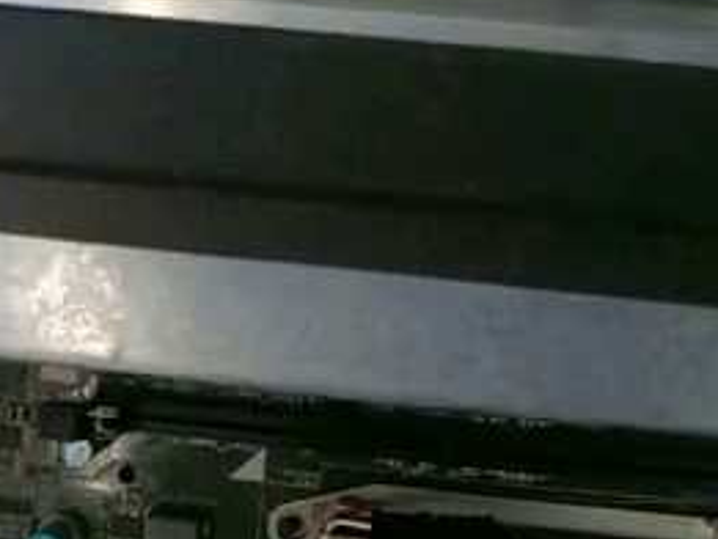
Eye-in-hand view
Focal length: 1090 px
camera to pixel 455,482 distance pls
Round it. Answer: 8 inches
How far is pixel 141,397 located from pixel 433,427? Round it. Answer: 2 inches
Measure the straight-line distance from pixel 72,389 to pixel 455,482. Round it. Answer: 3 inches
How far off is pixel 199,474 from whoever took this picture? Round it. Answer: 8 inches
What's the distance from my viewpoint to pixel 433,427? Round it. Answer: 8 inches
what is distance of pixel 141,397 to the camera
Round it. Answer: 8 inches
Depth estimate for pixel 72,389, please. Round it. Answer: 8 inches
